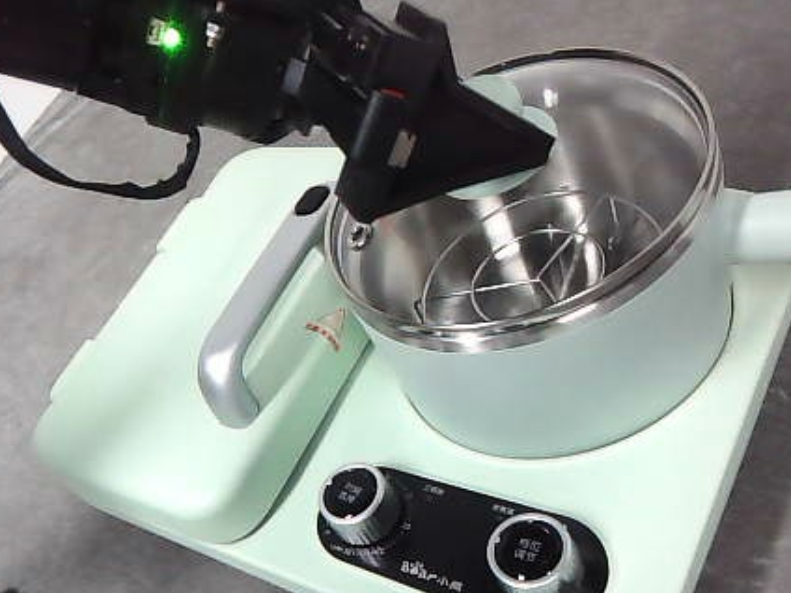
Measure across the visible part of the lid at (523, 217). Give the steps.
Actual span ≈ 14.8 cm
Opposite edges: (393, 337), (679, 75)
Apparent span = sqrt((679 - 393)^2 + (337 - 75)^2) = 388 px
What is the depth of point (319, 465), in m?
0.420
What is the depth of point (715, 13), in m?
0.564
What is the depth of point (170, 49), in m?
0.285
